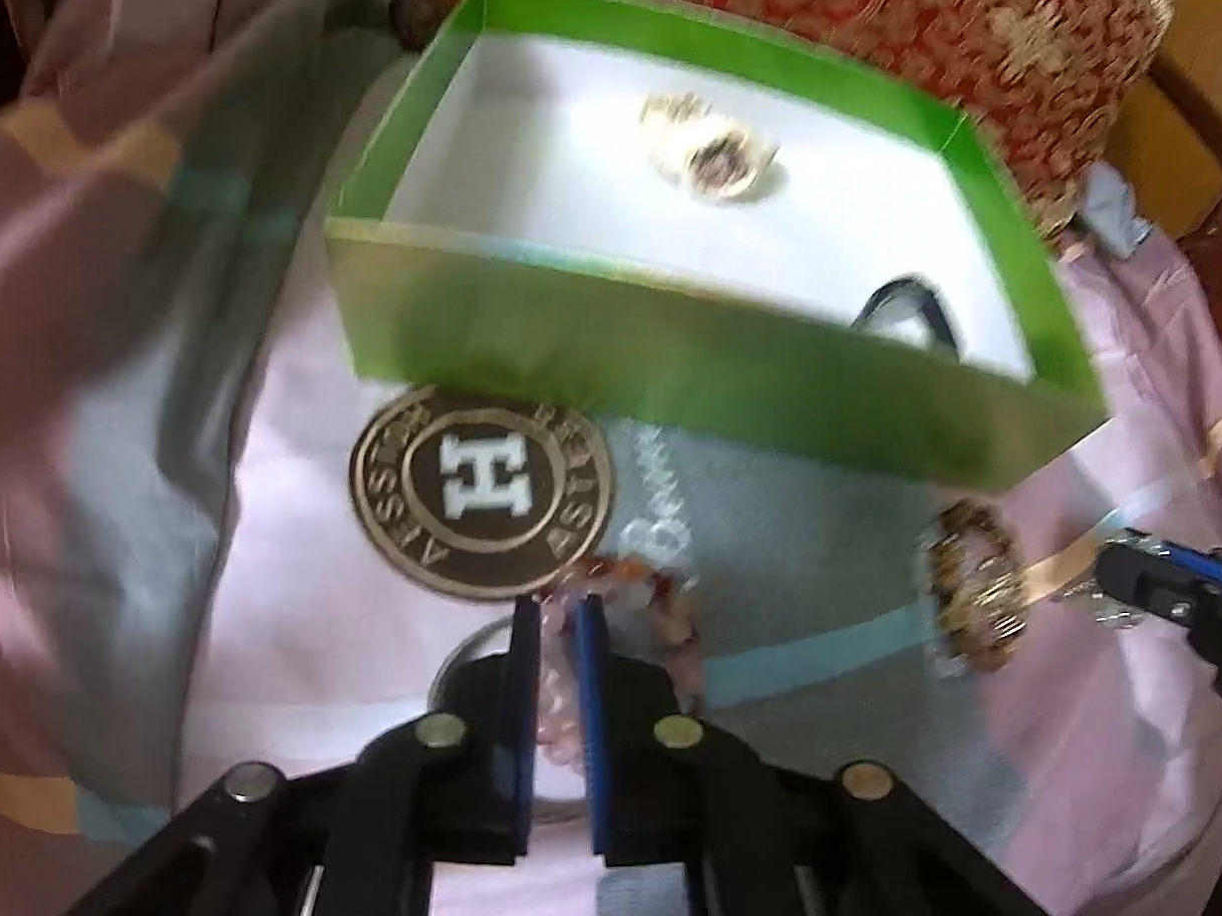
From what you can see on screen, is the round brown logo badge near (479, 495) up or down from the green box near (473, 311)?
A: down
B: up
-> A
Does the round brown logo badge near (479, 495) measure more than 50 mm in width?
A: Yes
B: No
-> A
